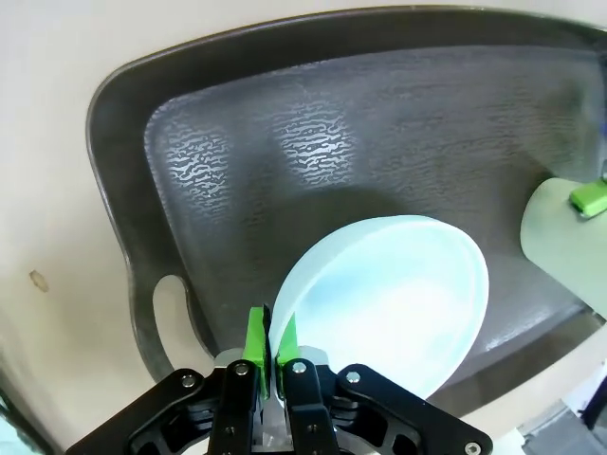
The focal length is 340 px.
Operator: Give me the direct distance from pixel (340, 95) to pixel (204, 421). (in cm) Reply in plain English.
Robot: Measured point to point, pixel (340, 95) and pixel (204, 421) are 15.4 cm apart.
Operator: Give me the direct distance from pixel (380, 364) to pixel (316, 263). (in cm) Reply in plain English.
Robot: Measured point to point, pixel (380, 364) and pixel (316, 263) are 8.6 cm apart.
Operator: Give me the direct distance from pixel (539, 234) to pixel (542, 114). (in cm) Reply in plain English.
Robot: Measured point to point, pixel (539, 234) and pixel (542, 114) are 8.2 cm apart.
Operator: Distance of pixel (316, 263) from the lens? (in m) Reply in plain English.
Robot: Pixel (316, 263) is at a depth of 0.130 m.
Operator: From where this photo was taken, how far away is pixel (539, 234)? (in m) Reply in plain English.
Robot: Pixel (539, 234) lies at roughly 0.190 m from the camera.
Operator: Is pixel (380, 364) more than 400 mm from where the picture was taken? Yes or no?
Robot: no
